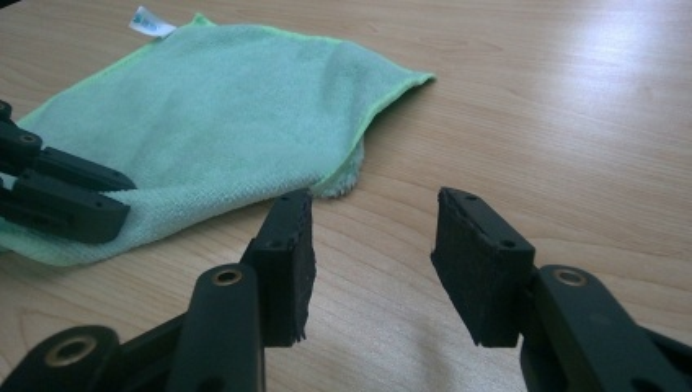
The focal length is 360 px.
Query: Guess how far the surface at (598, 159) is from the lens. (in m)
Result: 0.177
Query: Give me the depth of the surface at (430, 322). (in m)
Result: 0.133
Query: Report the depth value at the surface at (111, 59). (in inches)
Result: 12.2
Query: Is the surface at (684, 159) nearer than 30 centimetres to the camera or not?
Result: Yes.
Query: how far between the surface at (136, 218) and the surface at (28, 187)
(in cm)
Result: 4.1
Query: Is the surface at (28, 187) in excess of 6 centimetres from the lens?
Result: Yes.
